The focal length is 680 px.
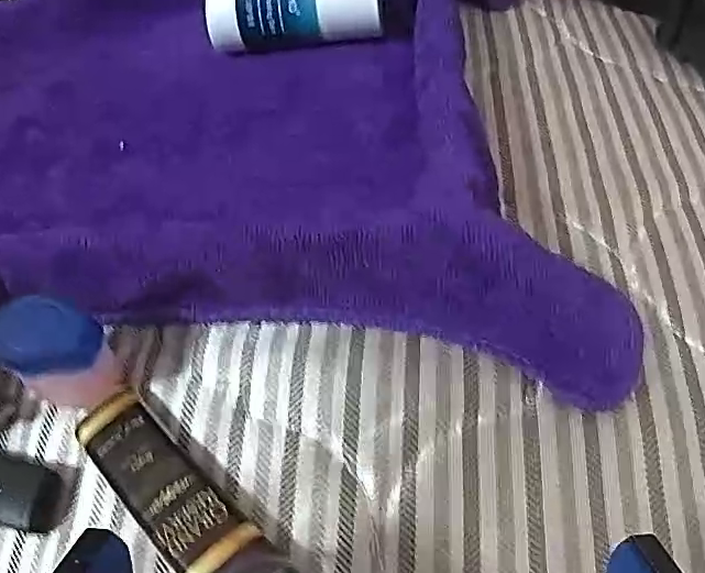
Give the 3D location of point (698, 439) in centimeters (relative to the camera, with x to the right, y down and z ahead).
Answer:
(9.2, 3.9, 15.9)

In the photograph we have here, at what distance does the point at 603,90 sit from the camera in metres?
0.258

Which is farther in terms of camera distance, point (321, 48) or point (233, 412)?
point (321, 48)

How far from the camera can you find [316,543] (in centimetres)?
15.8

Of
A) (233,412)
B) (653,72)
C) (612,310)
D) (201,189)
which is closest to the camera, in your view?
(612,310)

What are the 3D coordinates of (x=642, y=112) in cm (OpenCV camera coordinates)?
(11.5, -7.2, 24.7)

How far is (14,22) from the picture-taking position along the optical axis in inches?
12.94

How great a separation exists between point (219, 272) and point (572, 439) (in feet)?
0.343

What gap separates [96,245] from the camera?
0.182 meters

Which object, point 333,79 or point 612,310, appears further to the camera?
point 333,79

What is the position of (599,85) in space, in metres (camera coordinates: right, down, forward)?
(0.102, -0.086, 0.261)

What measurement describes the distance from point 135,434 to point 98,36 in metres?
0.245

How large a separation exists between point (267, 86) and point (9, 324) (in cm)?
15.2

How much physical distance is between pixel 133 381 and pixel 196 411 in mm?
25

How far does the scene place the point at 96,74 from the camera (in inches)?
12.16

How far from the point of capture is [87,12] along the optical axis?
32.5 centimetres

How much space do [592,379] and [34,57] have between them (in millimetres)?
327

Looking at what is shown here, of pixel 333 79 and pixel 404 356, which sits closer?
pixel 404 356

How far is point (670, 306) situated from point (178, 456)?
0.148 meters

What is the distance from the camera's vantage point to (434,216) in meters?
0.169

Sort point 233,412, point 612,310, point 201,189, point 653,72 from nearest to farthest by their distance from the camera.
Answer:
point 612,310
point 233,412
point 201,189
point 653,72

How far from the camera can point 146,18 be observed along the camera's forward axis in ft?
1.062

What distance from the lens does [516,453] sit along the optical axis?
0.166 meters
